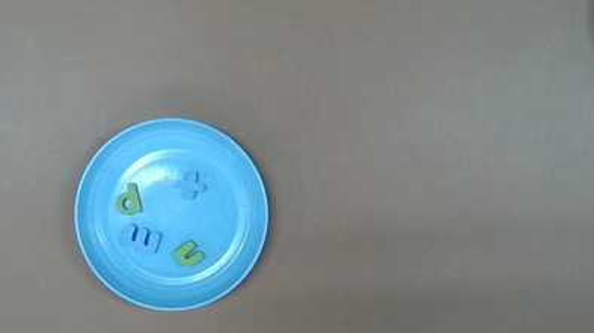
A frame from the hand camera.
Could you estimate how far the blue plate is from the camera (cm)? Just the number. -> 62.6
I'm curious how wide the blue plate is. Use cm. Just the number. -> 20.1
